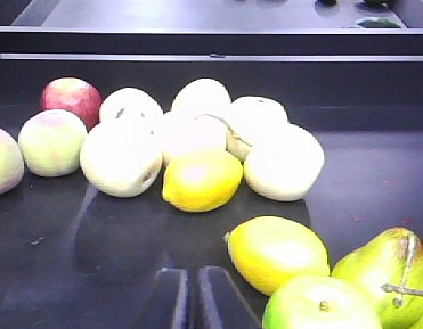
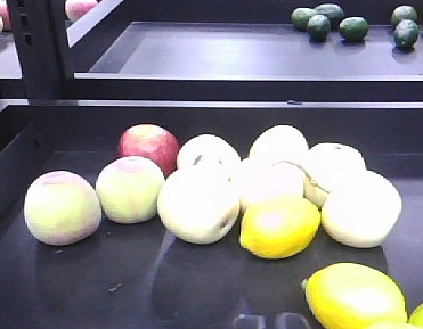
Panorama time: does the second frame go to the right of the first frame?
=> no
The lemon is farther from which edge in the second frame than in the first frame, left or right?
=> left
